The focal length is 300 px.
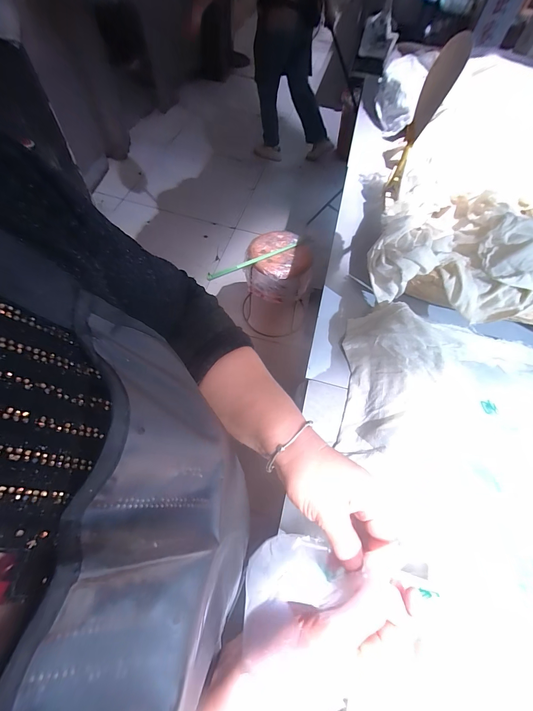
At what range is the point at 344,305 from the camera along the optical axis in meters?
0.740

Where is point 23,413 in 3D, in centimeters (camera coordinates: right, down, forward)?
(-10.4, 2.5, 12.9)

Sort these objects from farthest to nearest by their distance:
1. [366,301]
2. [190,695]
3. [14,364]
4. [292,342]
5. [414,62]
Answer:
1. [292,342]
2. [414,62]
3. [366,301]
4. [190,695]
5. [14,364]

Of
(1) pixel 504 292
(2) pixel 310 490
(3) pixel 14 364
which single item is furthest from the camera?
(1) pixel 504 292

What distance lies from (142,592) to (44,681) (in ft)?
0.134

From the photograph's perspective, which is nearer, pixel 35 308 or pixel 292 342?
pixel 35 308

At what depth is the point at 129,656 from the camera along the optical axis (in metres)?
0.140

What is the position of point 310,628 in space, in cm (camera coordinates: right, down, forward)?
(3.2, 19.7, 21.9)

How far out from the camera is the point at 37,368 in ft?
0.450

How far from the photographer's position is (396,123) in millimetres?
1057

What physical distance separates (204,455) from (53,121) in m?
1.687

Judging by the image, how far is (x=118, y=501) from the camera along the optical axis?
0.490 ft

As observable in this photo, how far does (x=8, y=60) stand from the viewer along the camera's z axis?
3.648 feet

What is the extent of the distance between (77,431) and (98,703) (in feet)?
0.369

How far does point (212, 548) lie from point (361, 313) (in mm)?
628

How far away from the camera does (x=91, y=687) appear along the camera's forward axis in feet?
0.414

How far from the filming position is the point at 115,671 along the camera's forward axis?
0.134 metres

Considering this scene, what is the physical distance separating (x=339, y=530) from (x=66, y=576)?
21.0cm

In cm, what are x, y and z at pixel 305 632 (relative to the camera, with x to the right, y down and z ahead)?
(2.8, 19.9, 21.8)

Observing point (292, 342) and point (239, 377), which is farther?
point (292, 342)

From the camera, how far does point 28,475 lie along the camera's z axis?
0.411 ft

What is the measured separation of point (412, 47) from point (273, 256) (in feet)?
2.831

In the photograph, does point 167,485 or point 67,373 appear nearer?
point 67,373
